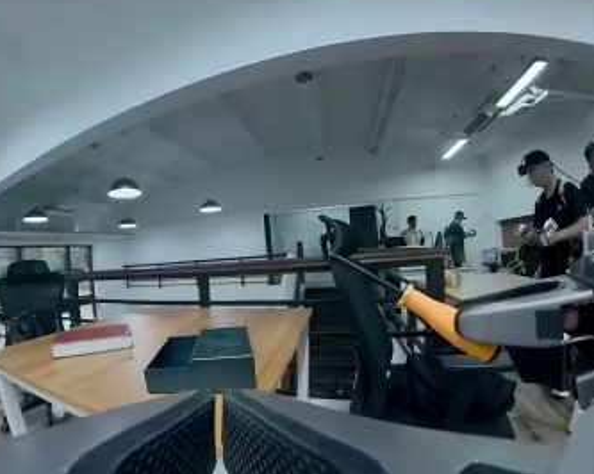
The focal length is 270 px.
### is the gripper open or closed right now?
I can't tell for sure from this view, since the gripper's jaws aren't clearly visible.

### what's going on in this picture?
A wide-angle robot camera view of an indoor workspace with a wooden table in front, office chairs around it, and a few people standing off to the right.

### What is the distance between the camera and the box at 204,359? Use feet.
1.6 ft

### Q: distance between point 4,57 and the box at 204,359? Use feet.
12.9 ft

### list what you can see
wooden table, dark green box, red book-like item, office chairs, railing, ceiling lights, people, grey and orange robot parts

